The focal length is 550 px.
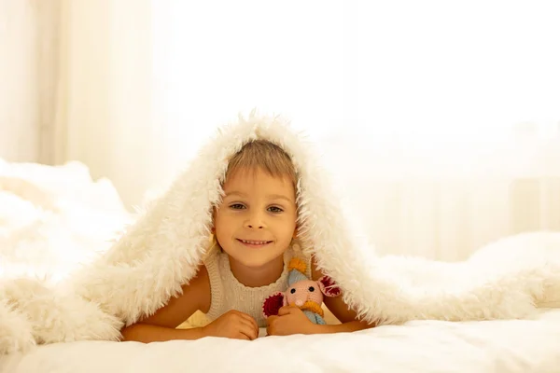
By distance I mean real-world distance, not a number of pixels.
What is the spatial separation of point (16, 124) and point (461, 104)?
1.72m

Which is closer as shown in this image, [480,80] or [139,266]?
[139,266]

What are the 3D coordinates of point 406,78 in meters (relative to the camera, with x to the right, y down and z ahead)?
(0.45, -0.39, 1.97)

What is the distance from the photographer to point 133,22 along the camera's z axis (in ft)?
7.61

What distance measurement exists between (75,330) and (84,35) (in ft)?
6.09

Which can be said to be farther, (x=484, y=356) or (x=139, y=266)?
(x=139, y=266)

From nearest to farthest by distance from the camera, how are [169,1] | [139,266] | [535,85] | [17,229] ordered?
[139,266] → [17,229] → [535,85] → [169,1]

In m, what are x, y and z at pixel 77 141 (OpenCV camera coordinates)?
(-0.90, -0.20, 2.43)

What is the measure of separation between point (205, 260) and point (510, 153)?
1288 millimetres

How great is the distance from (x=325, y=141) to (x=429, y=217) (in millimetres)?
476

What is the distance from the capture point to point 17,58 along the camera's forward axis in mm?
2199

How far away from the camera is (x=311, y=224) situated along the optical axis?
102cm

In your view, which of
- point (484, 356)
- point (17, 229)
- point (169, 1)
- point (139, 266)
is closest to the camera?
point (484, 356)

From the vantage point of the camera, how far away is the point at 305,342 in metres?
0.77

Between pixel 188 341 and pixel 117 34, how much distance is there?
73.9 inches

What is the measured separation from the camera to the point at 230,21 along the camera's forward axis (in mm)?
2184

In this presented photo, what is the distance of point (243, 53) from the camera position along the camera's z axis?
2.16m

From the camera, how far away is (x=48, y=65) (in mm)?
2385

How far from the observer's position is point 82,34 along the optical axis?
238cm

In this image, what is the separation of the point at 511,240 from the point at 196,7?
150cm

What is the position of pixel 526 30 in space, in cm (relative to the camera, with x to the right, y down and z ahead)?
(84, -53, 186)

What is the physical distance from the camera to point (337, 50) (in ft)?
6.72
